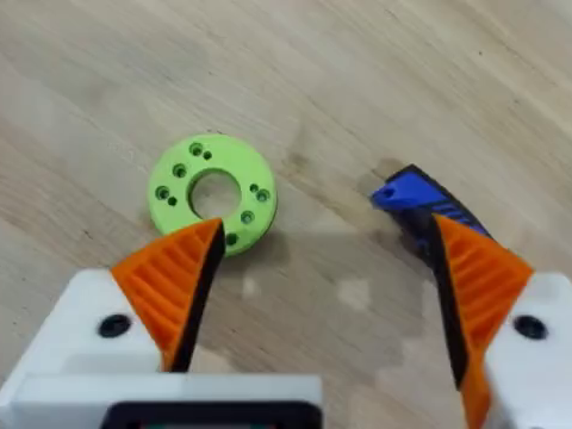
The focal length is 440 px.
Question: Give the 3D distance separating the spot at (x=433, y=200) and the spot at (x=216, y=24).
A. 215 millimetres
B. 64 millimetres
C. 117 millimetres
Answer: A

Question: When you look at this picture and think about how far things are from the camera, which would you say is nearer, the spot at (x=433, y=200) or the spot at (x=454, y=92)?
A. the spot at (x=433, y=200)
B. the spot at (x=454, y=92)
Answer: A

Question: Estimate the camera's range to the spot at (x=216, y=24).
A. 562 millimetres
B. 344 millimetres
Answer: B

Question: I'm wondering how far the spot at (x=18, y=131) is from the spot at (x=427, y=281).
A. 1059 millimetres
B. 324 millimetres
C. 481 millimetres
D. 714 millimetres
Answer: B

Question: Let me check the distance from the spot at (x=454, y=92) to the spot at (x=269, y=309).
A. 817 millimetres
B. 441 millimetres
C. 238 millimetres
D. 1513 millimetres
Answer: C

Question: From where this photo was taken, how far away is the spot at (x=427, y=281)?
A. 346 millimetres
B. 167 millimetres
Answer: A

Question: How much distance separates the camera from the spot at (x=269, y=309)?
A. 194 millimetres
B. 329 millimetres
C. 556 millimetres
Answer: B

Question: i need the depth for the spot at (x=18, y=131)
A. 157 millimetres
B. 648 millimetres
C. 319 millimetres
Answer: C

